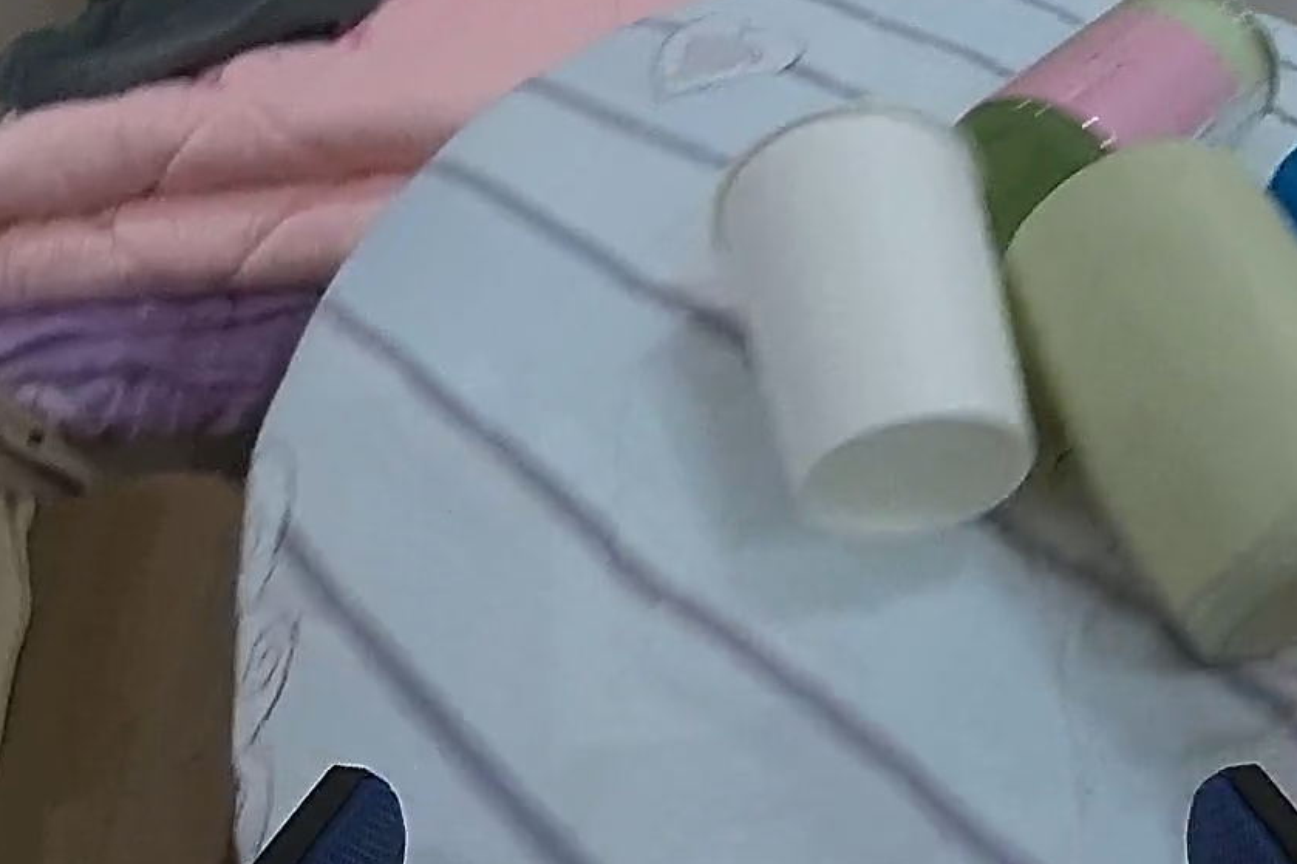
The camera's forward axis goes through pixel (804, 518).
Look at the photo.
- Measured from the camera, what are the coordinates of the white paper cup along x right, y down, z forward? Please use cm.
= (1.5, -5.9, 20.6)
